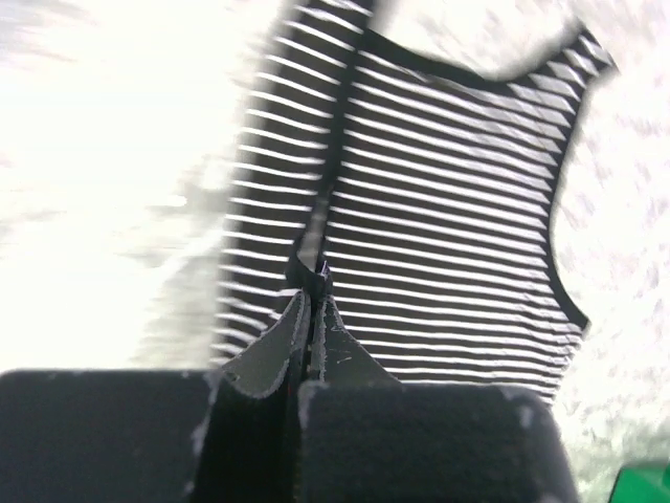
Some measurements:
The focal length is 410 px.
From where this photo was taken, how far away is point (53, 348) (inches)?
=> 8.8 in
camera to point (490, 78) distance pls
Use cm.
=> 27.8 cm
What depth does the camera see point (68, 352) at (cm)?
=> 22.7 cm
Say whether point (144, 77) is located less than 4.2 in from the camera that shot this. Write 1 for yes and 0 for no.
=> 0
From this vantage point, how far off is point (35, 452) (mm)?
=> 30 mm
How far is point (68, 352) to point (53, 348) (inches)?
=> 0.3 in
